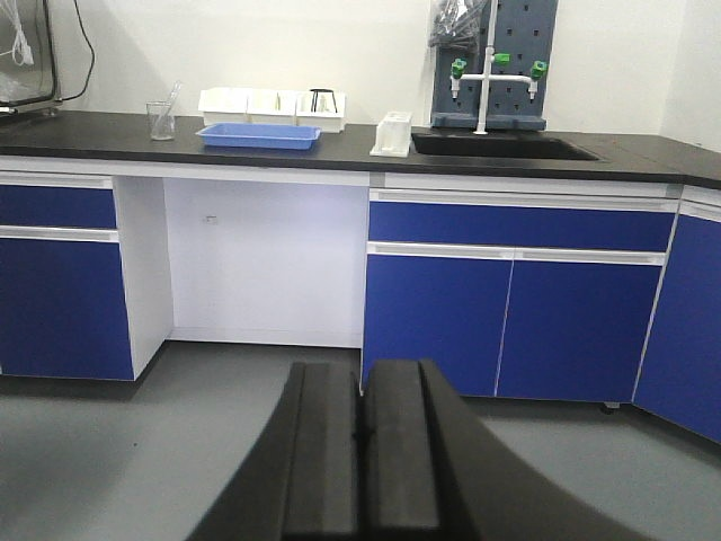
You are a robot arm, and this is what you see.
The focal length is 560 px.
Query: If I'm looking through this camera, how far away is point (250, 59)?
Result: From the lens, point (250, 59) is about 2.00 meters away.
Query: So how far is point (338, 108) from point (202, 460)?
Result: From point (338, 108) to point (202, 460) it is 1.13 meters.
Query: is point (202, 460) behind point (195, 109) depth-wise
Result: no
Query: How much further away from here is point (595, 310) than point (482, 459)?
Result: Point (595, 310) sits deeper in the scene than point (482, 459), by 1.43 meters.
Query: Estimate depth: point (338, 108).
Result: Relative to the camera, point (338, 108) sits at a depth of 1.83 meters.
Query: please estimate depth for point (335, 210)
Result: Looking through the camera, point (335, 210) is about 1.82 meters away.
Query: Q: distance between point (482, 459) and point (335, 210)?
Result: The real-world distance between point (482, 459) and point (335, 210) is approximately 1.75 meters.
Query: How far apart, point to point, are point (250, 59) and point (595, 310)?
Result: A straight line from point (250, 59) to point (595, 310) would be 1.42 meters long.
